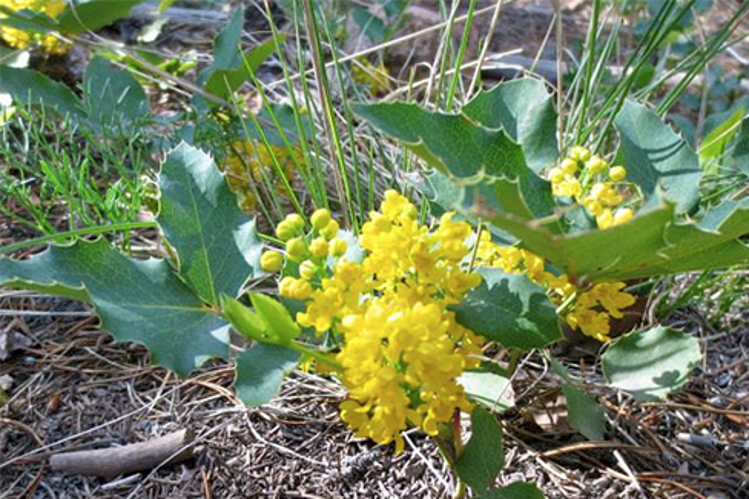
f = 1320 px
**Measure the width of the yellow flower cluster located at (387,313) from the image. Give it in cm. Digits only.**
4.5

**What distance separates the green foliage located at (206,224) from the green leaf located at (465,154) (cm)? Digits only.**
7.7

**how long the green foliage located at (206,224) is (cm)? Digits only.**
4.3

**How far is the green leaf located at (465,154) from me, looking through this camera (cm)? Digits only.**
32.8

